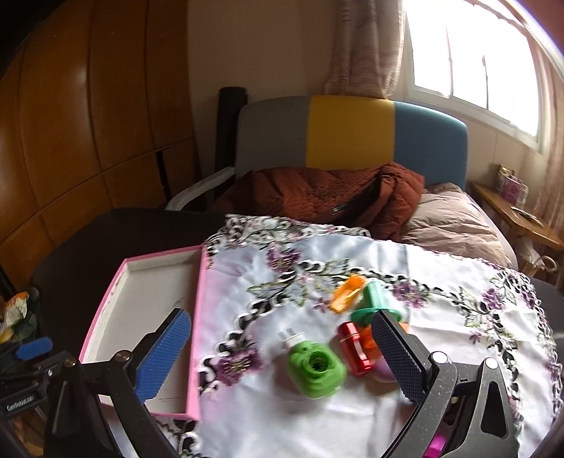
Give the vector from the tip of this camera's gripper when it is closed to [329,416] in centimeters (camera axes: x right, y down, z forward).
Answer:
(5.0, 14.0, 4.0)

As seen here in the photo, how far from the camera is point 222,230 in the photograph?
48.8 centimetres

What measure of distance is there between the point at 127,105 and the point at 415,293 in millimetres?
1387

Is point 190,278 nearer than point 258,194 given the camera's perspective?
Yes

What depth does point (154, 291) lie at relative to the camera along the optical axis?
0.327m

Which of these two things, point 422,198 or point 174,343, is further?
point 422,198

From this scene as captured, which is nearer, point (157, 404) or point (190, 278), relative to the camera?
point (157, 404)

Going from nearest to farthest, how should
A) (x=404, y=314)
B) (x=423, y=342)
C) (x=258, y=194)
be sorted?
(x=423, y=342)
(x=404, y=314)
(x=258, y=194)

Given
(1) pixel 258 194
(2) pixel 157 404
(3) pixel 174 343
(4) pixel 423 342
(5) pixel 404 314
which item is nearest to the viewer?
(3) pixel 174 343

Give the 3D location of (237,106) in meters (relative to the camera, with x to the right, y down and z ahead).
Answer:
(-0.240, -0.778, 1.007)

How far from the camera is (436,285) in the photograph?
31.1 cm

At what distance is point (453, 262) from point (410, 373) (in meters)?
0.432

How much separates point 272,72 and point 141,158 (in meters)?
0.887

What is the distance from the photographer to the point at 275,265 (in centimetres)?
38.1

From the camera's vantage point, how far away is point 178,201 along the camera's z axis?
2.465 feet

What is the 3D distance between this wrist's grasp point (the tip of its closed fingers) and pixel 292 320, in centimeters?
16.3

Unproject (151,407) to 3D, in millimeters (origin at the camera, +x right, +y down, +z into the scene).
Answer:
(-148, 185, 163)

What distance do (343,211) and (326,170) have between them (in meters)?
0.286

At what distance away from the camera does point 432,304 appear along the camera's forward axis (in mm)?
280

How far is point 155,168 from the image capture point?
3.514 ft

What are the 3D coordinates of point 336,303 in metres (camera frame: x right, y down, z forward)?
(0.079, 0.081, 0.296)

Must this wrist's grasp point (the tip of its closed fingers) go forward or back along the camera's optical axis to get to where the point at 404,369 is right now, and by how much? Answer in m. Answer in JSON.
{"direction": "back", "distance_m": 0.061}

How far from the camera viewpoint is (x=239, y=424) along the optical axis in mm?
163

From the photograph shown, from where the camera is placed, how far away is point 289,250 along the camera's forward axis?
0.418 meters

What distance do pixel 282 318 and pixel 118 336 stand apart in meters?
0.257

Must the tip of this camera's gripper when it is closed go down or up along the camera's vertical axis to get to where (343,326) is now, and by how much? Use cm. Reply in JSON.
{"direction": "down", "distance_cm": 6.2}

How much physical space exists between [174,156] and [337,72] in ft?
3.527
